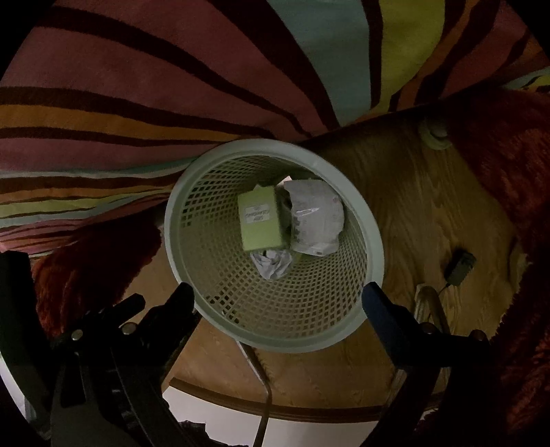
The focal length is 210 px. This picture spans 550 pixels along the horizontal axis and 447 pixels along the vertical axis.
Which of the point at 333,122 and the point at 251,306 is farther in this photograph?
the point at 251,306

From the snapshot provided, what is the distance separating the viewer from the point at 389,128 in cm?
32.3

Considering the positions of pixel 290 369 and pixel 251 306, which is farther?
pixel 290 369

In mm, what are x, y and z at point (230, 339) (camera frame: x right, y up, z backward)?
(-160, -375, -602)

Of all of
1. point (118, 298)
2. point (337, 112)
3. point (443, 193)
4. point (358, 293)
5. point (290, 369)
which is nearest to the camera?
point (337, 112)

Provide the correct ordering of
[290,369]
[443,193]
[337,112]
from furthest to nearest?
[290,369] > [443,193] > [337,112]

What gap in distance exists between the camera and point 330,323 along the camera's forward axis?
0.733ft

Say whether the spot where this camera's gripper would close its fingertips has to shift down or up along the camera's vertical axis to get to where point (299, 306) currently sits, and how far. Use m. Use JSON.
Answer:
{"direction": "down", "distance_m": 0.081}

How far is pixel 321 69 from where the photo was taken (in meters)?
0.087

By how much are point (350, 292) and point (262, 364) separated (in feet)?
1.844

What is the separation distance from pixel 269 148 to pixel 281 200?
0.135m

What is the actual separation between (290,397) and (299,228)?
2.401 feet

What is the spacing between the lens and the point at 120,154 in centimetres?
10.1

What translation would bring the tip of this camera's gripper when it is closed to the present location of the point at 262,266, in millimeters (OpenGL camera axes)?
(-29, -32, -209)

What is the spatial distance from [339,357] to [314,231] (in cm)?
42.5

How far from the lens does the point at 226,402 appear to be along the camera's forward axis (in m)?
0.702

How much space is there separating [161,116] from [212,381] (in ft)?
3.484

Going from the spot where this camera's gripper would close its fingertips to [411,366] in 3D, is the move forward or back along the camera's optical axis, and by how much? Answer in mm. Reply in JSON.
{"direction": "back", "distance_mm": 78}

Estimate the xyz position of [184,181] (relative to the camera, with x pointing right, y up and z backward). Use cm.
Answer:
(-9.9, 4.5, -20.2)

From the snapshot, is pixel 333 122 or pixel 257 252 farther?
pixel 257 252

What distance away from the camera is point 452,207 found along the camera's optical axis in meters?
0.318

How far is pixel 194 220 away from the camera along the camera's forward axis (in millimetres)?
265

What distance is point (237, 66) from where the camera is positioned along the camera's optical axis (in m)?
0.072

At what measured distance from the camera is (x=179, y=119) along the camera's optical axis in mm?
98

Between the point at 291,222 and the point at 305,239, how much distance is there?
3.5 cm

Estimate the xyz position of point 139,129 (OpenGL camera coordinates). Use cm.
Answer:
(-7.7, 5.2, -8.7)

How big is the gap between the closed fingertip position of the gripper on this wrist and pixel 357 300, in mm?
120
